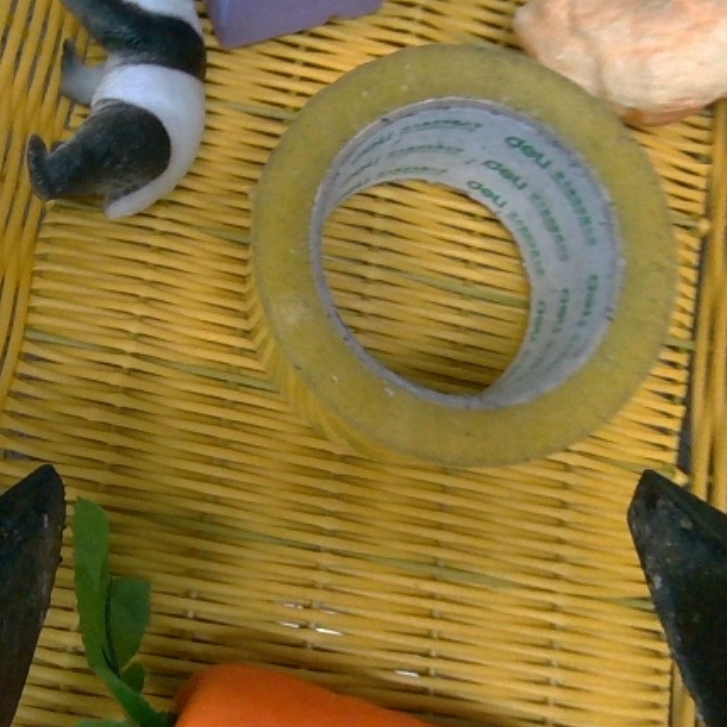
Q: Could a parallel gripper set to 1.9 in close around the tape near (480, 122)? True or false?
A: False
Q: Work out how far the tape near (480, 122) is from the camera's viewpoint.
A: Approx. 180 mm
